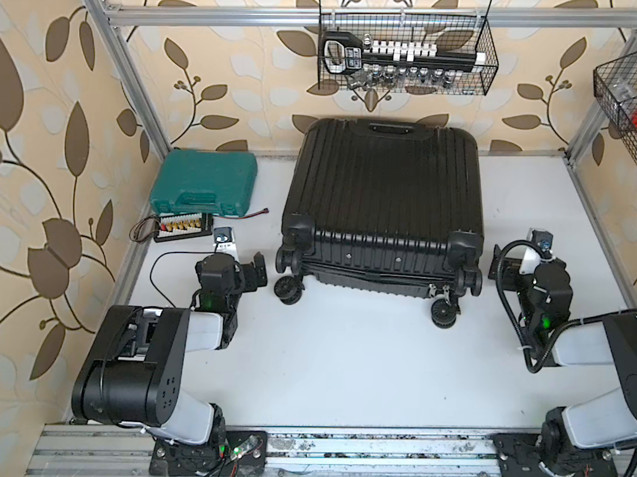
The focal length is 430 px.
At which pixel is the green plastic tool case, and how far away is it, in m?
(184, 181), 1.134 m
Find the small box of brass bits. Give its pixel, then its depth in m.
(170, 227), 1.057 m
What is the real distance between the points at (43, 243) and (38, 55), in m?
0.34
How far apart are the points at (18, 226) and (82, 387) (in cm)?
42.2
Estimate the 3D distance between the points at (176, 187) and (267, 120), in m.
0.30
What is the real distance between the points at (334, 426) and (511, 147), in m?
0.90
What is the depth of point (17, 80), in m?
0.73
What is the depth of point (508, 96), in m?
1.13
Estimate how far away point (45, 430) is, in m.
0.79
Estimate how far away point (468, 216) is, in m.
0.84
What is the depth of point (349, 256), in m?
0.83
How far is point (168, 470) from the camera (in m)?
0.74
